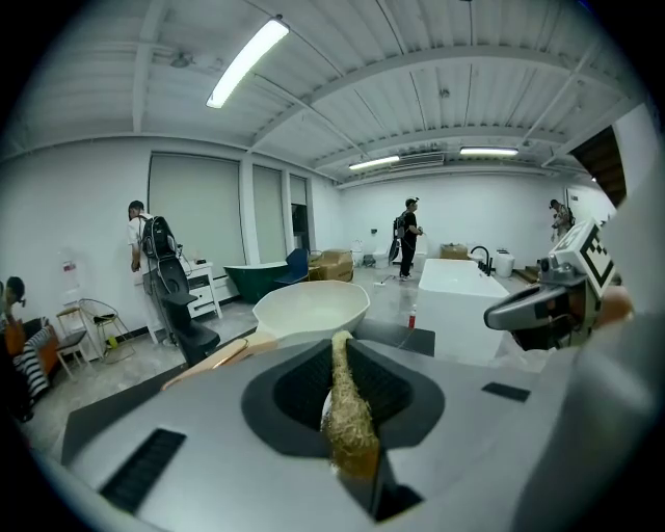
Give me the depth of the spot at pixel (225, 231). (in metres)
2.4
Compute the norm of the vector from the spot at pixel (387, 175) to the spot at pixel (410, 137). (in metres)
1.4
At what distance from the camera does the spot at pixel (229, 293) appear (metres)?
2.3
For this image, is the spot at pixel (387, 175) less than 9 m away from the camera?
yep
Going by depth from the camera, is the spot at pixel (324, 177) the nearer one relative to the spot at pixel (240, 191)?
nope
